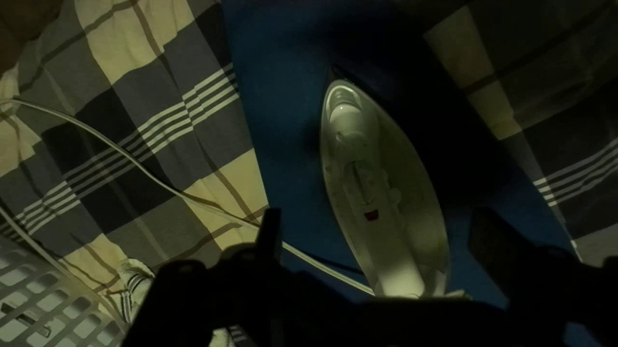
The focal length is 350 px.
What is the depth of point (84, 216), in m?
0.516
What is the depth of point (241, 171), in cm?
45.6
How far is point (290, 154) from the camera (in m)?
0.425
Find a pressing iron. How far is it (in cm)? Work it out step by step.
Location: (420, 193)
Opposite edges: (333, 210), (427, 173)
Size in the image = sqrt((427 - 333)**2 + (210 - 173)**2) = 101 px
Actual size ~ 10.6 cm
Distance = focal length * actual size / size in the image = 350 * 10.6 / 101 = 36.7 cm
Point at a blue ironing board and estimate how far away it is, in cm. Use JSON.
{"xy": [289, 126], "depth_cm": 41.3}
